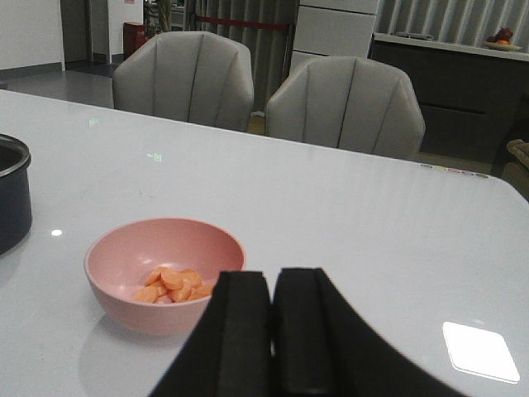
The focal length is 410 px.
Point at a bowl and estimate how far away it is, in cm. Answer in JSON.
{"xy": [120, 260], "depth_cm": 38.0}
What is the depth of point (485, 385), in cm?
33.8
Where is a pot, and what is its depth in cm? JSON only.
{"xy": [11, 177], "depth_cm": 39.3}
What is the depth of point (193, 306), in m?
0.304
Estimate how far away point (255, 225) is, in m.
0.541
